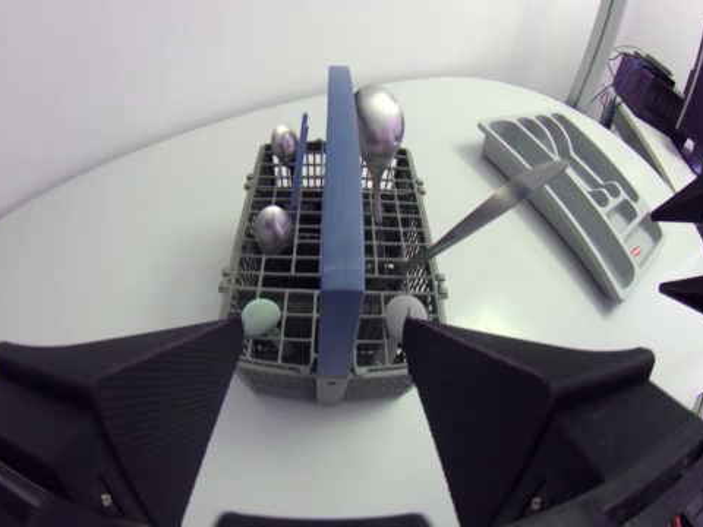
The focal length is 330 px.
Distance from camera: which is greater, the grey cutlery basket at (284, 271) or point (173, 366)? Use a full sentence.
As for the grey cutlery basket at (284, 271) and point (173, 366), the farther away is the grey cutlery basket at (284, 271).
Work out how far point (369, 428) is from the camera's viewpoint. Measure in mm. Roughly is fine. Use a full sentence.
Point (369, 428) is at a depth of 279mm.
Between point (243, 416) and point (315, 31), which is at greater depth? Use a full sentence.
Of point (243, 416) and point (315, 31), the more distant from the viewpoint is point (315, 31).
I need to know which of point (85, 330) and point (586, 221) is farther from the camera. Use a full sentence.
Depth comparison of point (85, 330) and point (586, 221): the farther is point (586, 221).
Say the depth of point (555, 246). Measure in mm. Roughly is fine. Use a full sentence.
The camera depth at point (555, 246) is 418mm.
Now find how far the grey cutlery basket at (284, 271) is from point (315, 31). Measure in mm. Roughly is fine. Use a full sentence.
The actual distance between point (315, 31) and the grey cutlery basket at (284, 271) is close to 493mm.
